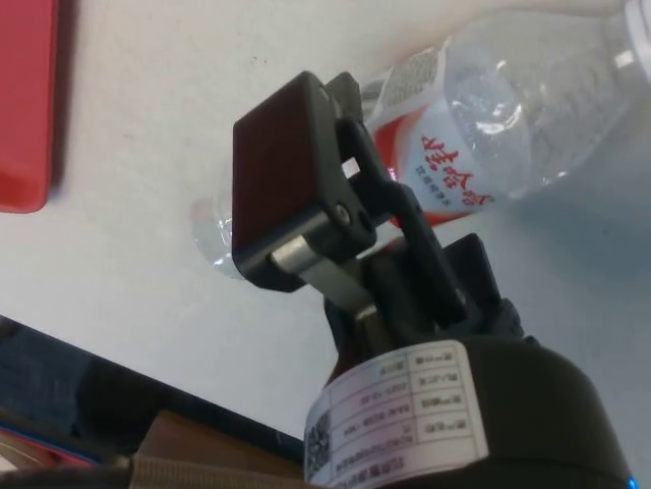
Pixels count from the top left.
Would you say the surface at 380,46 or the surface at 308,272 is farther from the camera?
1. the surface at 380,46 2. the surface at 308,272

1.

From this vantage point, how far off is the surface at 173,98?
1. 12.5 inches 2. 8.1 inches 3. 3.4 inches 4. 5.3 inches

1.

Compute the depth of the surface at 17,376 in camera coordinates.
1. 27.7 inches 2. 117.1 inches 3. 56.9 inches 4. 13.5 inches

2.

What's the depth to the surface at 416,102?
1. 1.7 inches 2. 8.6 inches 3. 2.9 inches 4. 5.0 inches

2.

